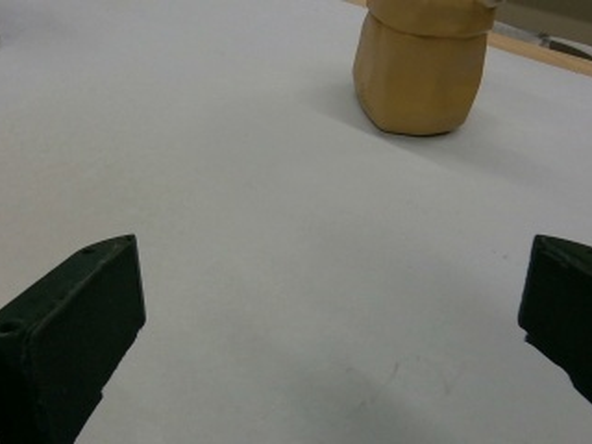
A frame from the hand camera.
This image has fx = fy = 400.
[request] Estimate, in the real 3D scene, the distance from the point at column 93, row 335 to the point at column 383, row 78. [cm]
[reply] about 20.7 centimeters
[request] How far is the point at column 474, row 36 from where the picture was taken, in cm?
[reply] about 20.8 centimeters
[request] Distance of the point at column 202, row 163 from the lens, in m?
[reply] about 0.219 meters
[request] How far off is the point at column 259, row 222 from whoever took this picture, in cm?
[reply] about 19.0 centimeters
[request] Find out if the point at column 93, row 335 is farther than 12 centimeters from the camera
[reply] no
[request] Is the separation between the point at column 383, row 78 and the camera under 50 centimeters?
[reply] yes
